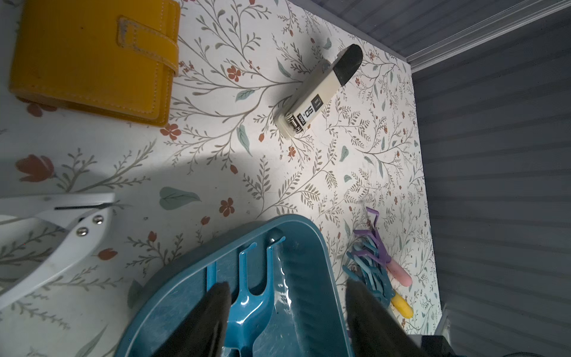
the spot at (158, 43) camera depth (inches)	5.8
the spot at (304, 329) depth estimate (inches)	9.1
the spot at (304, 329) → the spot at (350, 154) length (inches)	9.7
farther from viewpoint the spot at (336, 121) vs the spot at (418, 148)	spot at (418, 148)
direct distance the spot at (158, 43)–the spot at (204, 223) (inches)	5.4
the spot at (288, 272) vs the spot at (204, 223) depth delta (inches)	1.7
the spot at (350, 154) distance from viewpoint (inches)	13.4
